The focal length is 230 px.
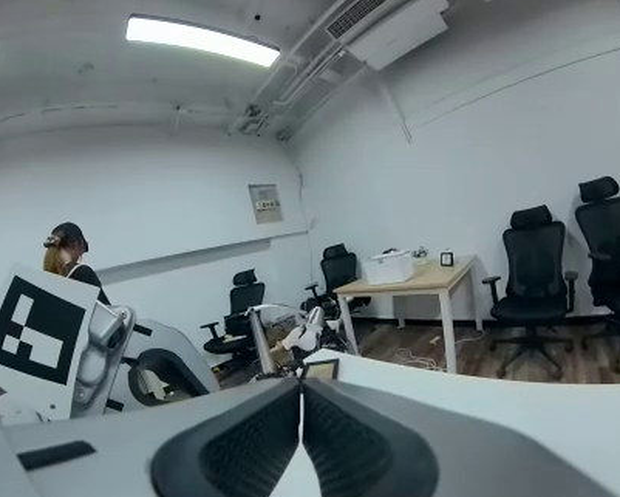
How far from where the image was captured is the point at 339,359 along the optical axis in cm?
67.0

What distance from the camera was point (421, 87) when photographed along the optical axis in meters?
2.02

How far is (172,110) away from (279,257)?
2.20 metres

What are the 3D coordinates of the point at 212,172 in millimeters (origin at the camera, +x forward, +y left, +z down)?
(2711, 1195, -954)

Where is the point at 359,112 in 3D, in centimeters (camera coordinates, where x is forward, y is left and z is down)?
(259.9, -59.7, -163.5)

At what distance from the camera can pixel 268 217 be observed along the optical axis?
313.4cm

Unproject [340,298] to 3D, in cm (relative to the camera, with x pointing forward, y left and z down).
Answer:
(196.7, -26.8, 42.3)

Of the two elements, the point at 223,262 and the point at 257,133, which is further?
the point at 257,133

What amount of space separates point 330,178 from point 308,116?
0.97 metres

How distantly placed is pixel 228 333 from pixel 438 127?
2.98 metres

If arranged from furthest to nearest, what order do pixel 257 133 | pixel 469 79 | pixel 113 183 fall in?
1. pixel 257 133
2. pixel 113 183
3. pixel 469 79

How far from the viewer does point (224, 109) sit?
8.031 ft

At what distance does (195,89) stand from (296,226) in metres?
2.19

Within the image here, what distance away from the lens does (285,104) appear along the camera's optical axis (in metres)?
2.72

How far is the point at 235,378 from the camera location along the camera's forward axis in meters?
2.16

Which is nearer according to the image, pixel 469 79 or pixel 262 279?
pixel 469 79

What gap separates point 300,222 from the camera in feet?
11.41

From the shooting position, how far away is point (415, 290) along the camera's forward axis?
1.46 metres

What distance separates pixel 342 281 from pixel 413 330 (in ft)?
3.26

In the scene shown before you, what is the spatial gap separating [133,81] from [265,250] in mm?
2491

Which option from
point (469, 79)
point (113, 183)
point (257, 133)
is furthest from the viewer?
point (257, 133)

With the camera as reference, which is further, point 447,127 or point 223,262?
point 223,262

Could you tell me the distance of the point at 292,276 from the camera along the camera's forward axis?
129.44 inches
